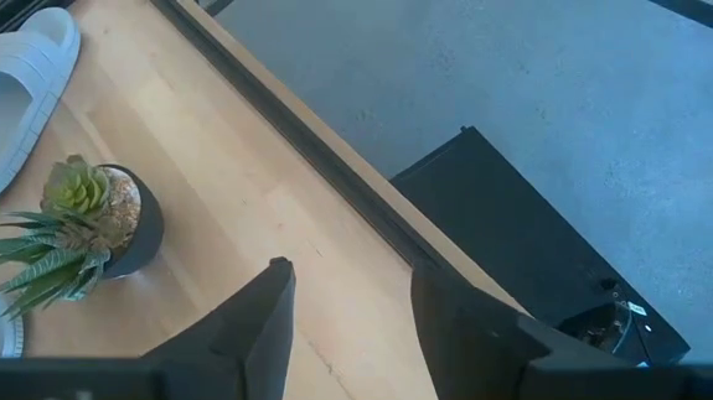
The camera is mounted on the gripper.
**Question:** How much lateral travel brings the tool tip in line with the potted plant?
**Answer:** 17.7 cm to the left

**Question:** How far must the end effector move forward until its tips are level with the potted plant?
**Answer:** approximately 17.8 cm

